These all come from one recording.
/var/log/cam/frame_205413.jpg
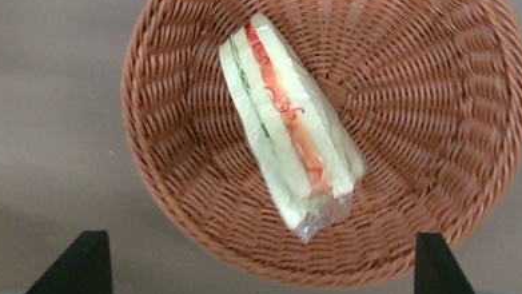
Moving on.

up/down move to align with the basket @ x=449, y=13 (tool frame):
Up: 5.9 cm
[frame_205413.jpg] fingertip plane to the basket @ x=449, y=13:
23.5 cm
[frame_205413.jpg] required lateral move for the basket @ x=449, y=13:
Right
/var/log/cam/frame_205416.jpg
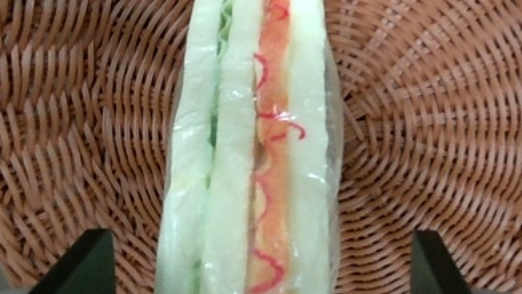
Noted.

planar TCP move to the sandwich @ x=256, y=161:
Left: 0.3 cm, up: 2.7 cm
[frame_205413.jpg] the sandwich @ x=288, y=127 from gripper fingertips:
17.0 cm
